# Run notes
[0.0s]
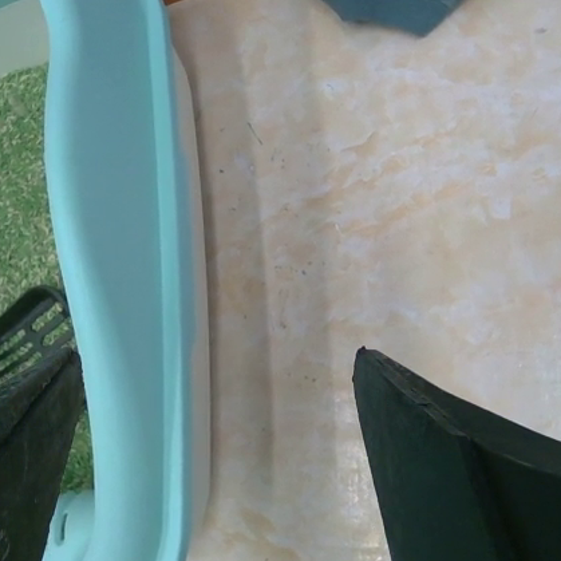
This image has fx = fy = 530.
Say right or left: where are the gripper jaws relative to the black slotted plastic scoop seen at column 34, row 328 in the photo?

Right.

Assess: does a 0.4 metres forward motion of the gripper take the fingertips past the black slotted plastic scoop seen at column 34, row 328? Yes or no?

Yes.

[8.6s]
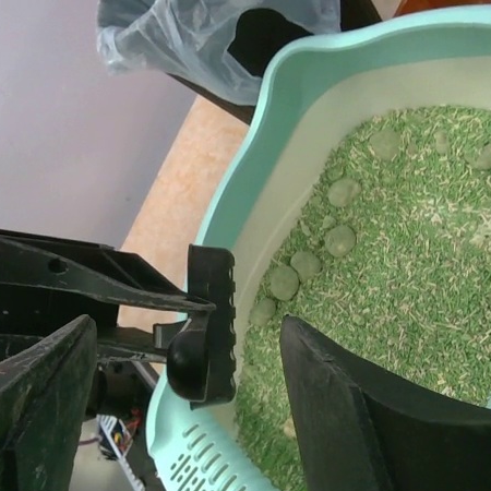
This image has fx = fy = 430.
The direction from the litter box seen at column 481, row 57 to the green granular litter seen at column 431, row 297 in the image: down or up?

Down.

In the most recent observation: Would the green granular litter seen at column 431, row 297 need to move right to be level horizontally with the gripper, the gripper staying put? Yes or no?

No.

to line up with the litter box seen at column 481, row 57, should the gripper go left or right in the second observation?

Right.

